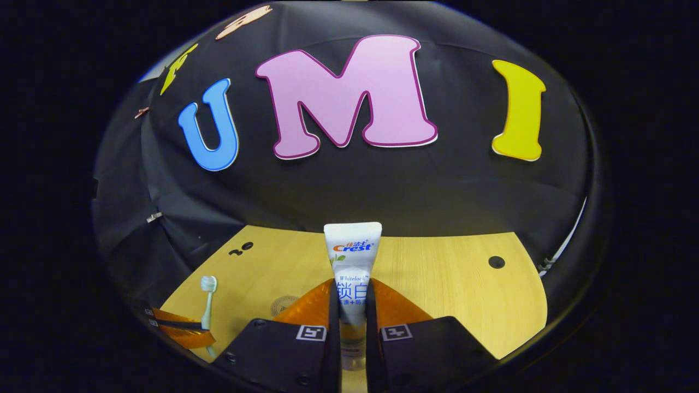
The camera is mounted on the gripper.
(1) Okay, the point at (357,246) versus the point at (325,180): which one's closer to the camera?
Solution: The nearer one is the point at (357,246).
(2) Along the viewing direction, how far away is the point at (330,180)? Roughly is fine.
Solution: It's roughly 428 mm from the lens.
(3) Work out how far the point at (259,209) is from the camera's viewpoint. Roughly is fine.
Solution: About 599 mm from the camera.
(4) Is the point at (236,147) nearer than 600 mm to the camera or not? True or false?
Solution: True
